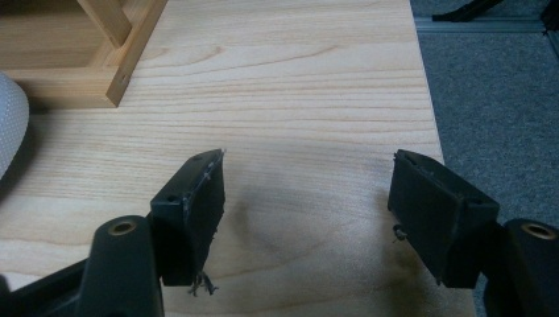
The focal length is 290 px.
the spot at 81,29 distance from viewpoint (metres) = 0.178
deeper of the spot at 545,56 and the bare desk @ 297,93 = spot at 545,56
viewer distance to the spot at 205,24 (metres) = 0.177
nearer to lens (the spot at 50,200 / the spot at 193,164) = spot at 193,164
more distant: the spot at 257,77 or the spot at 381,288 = spot at 257,77
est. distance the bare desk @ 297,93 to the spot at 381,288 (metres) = 0.091
